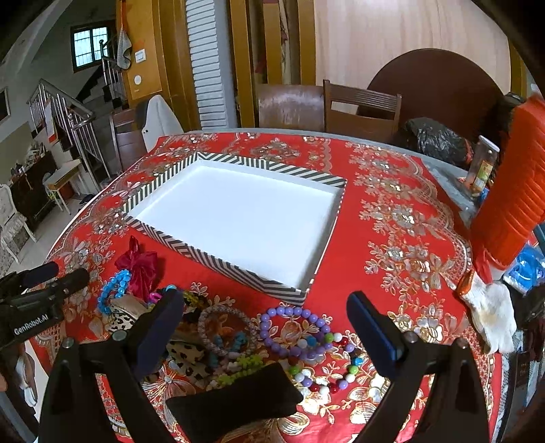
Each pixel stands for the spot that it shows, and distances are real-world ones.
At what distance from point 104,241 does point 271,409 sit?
1.201ft

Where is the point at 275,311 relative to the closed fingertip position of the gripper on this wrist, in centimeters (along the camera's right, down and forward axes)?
(1.2, 4.4, 7.4)

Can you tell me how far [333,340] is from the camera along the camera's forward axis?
0.173 m

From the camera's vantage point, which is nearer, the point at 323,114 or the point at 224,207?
the point at 224,207

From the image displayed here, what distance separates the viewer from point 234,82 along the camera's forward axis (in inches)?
41.58

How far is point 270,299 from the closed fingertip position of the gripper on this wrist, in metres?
0.100

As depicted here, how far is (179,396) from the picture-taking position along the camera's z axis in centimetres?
13.0

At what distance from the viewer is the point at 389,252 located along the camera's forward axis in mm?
254

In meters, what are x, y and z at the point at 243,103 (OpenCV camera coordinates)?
(-0.112, -0.732, 1.014)

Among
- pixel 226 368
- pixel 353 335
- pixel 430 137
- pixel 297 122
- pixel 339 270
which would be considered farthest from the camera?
pixel 297 122

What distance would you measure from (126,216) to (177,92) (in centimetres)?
109.5

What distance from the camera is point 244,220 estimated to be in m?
0.311

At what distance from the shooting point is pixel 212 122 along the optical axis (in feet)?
3.733

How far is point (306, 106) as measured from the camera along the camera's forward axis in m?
0.878

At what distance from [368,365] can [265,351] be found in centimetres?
10.5

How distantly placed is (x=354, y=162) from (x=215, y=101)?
0.977m

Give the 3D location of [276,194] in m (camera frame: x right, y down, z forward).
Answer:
(0.023, -0.067, 0.354)

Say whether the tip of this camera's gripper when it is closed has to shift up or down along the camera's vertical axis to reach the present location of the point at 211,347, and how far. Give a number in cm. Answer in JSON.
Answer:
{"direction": "down", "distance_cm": 6.7}

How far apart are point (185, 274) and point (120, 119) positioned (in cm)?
118.6

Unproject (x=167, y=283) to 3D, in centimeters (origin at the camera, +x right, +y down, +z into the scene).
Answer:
(-12.1, 6.3, 23.9)

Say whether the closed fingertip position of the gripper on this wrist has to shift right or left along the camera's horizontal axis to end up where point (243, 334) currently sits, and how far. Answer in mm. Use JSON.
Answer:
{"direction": "left", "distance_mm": 20}

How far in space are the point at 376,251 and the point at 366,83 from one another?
1.097 metres

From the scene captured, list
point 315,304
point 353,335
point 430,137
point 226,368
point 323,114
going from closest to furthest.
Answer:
point 226,368, point 353,335, point 315,304, point 430,137, point 323,114

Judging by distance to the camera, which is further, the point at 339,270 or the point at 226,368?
the point at 339,270

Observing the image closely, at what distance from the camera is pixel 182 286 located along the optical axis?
236 mm

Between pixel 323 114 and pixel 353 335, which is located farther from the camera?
pixel 323 114

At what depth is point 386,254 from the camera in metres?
0.253
